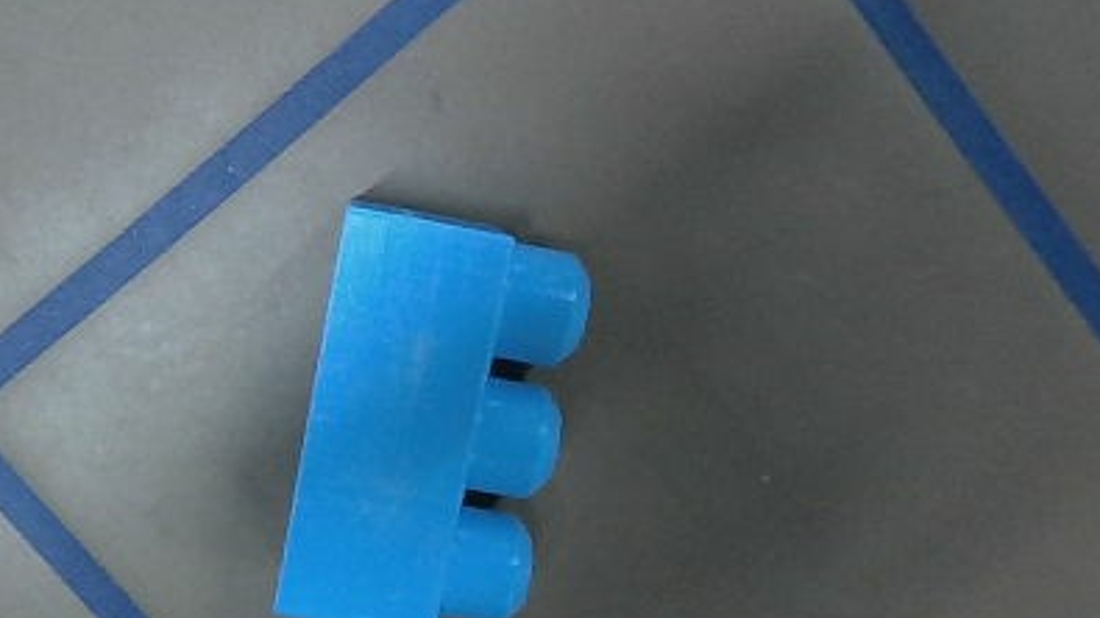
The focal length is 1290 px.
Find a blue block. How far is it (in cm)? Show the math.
Pixel: (441, 296)
Edges: (310, 406), (556, 455)
Apparent span = √((556 - 310)² + (455 - 406)²) = 251 px
Physical span ≈ 5.7 cm
Distance = focal length · physical span / apparent span = 1290 · 5.7 / 251 = 29.3 cm
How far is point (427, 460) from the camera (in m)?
0.29
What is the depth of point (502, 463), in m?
0.29
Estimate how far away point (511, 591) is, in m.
0.30
